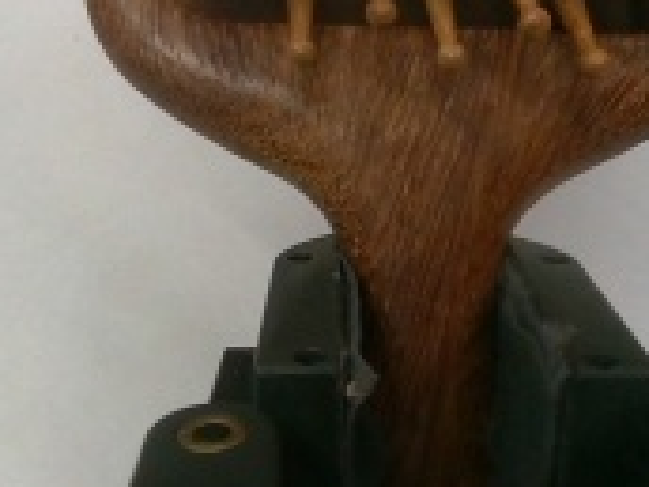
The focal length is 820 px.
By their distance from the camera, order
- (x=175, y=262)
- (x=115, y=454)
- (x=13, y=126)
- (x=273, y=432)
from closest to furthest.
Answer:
(x=273, y=432)
(x=115, y=454)
(x=175, y=262)
(x=13, y=126)

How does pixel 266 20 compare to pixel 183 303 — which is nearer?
pixel 266 20

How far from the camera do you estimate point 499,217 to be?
0.082m

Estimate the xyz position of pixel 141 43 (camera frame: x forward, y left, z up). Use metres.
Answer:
(0.079, 0.017, 0.019)

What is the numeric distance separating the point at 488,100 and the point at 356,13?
15 millimetres

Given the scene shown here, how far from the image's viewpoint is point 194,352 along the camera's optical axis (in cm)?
18.4

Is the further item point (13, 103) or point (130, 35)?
point (13, 103)

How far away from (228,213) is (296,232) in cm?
1.8

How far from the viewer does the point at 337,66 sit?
8.0cm

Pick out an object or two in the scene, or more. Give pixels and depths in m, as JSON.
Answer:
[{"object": "brown wooden paddle hairbrush", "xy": [428, 54], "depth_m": 0.080}]

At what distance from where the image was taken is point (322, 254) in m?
0.088

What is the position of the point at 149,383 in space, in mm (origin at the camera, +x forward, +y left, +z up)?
(180, 38, -31)

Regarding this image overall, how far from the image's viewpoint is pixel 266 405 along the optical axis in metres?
0.070

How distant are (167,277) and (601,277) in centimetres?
10.3

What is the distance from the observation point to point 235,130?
0.267ft

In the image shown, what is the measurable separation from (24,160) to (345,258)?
0.154 m

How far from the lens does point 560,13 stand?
80 mm

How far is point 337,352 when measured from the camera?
7.1 cm
